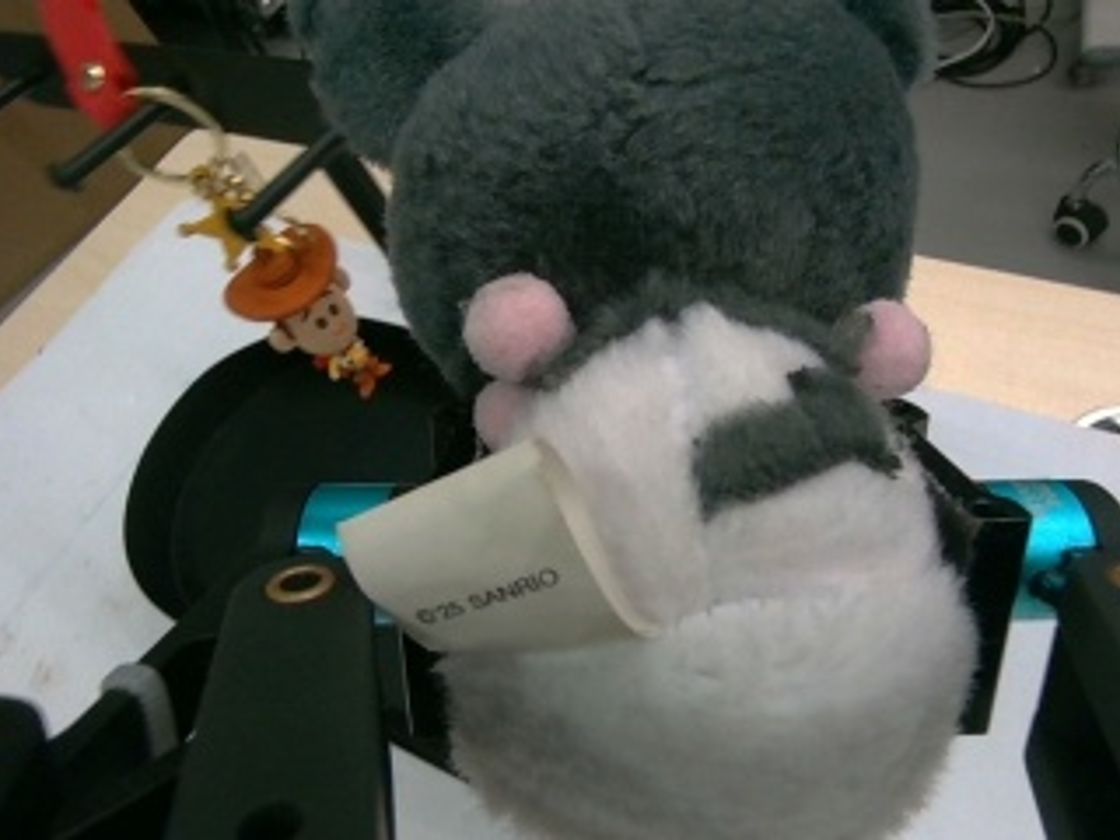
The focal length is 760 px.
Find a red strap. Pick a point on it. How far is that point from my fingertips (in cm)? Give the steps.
Where the fingertips would meet: pixel (650, 463), depth ≈ 11.2 cm
Red strap: pixel (99, 71), depth ≈ 19.9 cm
Forward = object depth - fingertip depth = 19.9 - 11.2 = 8.7 cm
Right of the fingertips ≈ -13.8 cm
Down from the fingertips ≈ -9.8 cm
Straight-line distance = √(forward² + right² + down²) = √(8.7² + (-13.8)² + (-9.8)²) = 19.0 cm
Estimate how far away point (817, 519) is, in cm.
6.1
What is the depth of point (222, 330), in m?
0.42
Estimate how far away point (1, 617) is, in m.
0.35
